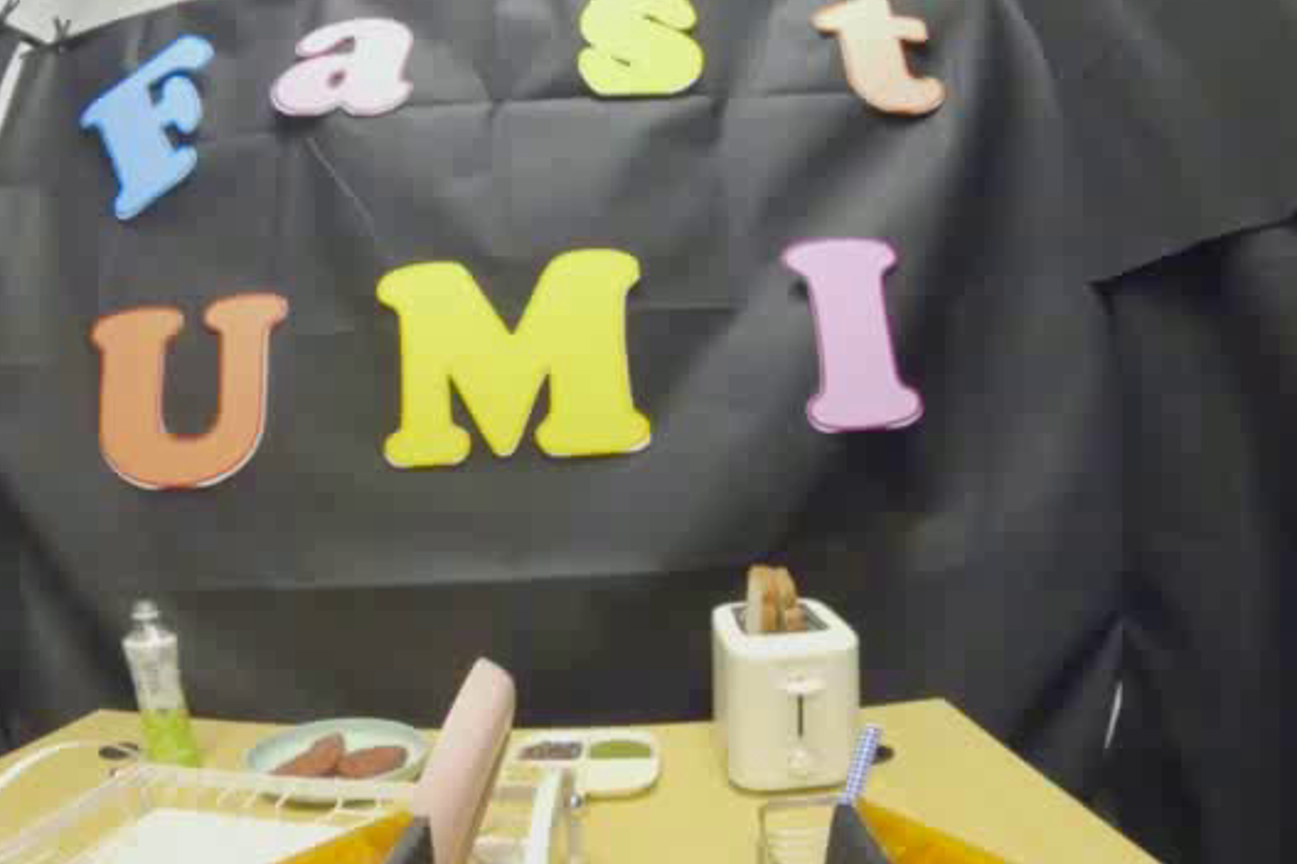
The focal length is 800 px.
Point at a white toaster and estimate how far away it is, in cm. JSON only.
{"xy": [778, 673], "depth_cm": 67.7}
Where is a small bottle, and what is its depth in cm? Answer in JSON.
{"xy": [156, 680], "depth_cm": 71.5}
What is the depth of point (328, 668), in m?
1.003
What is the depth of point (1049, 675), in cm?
103.0
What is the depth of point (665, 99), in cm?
102.8
